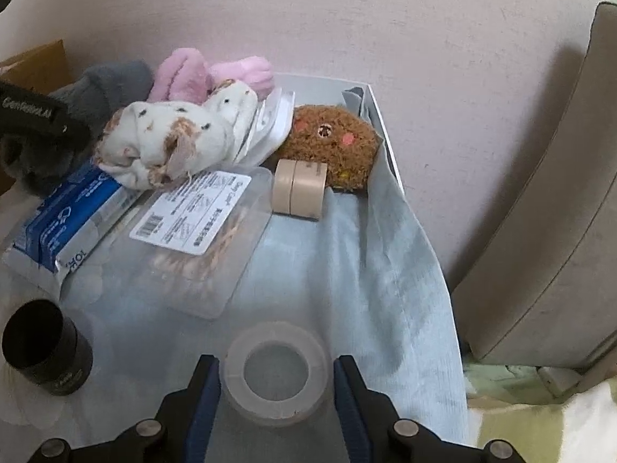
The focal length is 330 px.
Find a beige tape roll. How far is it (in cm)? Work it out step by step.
Location: (299, 189)
Edge pixels: (272, 185), (324, 193)
Size in pixels = √((324 − 272)² + (193 − 185)²) = 53 px
Physical size ≈ 3.1 cm
Depth = focal length × physical size ÷ size in pixels = 330 × 3.1 ÷ 53 = 19.3 cm
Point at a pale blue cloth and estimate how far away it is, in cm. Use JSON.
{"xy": [354, 291], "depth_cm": 16.6}
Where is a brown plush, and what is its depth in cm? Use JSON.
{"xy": [335, 143], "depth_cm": 19.4}
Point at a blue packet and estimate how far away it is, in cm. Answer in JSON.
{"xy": [70, 221], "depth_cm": 16.1}
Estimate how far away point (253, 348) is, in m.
0.127
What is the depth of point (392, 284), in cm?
15.6
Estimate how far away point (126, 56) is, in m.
0.262
